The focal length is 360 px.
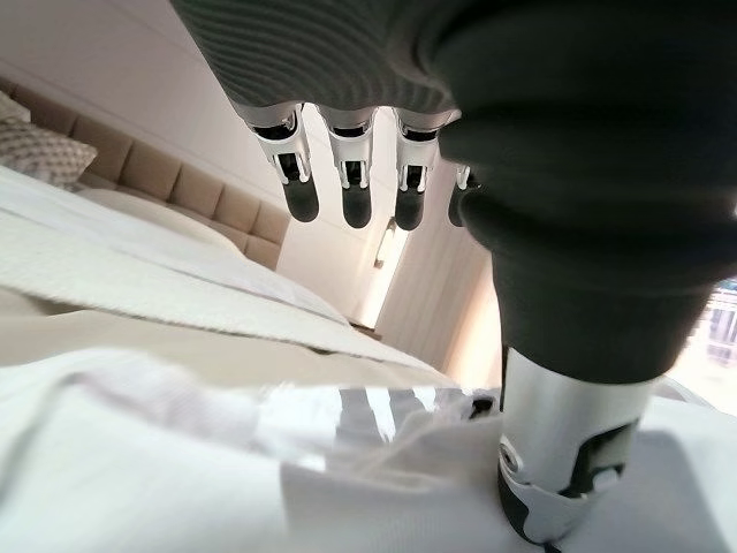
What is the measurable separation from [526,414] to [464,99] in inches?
2.28

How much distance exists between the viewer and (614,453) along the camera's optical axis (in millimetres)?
70

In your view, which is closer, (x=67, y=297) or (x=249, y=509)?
(x=249, y=509)

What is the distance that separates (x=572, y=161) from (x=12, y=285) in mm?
293

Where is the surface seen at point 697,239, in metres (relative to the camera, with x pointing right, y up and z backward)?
(0.042, 0.008, -0.048)

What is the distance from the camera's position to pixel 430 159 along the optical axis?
15.5 cm

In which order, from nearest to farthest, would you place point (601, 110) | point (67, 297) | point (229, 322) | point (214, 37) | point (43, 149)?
point (601, 110) → point (214, 37) → point (67, 297) → point (229, 322) → point (43, 149)

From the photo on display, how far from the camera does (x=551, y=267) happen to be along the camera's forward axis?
5.5 centimetres

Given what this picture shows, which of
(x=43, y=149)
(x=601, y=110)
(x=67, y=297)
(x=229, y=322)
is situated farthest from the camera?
(x=43, y=149)

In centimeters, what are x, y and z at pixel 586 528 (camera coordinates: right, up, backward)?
(5.0, -5.5, -8.6)

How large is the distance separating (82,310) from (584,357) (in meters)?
0.284

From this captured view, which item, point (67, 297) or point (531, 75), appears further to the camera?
point (67, 297)

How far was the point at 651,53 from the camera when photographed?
0.128 feet

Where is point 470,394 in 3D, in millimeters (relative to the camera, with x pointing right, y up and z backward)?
(30, -32, -118)

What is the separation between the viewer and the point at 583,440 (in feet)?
0.223

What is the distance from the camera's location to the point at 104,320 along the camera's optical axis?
0.767ft

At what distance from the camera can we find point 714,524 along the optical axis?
3.72 inches

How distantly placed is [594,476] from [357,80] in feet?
0.310

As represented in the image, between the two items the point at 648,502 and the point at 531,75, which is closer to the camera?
the point at 531,75

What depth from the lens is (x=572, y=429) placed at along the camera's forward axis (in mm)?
67

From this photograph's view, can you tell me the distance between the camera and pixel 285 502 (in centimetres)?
10.2
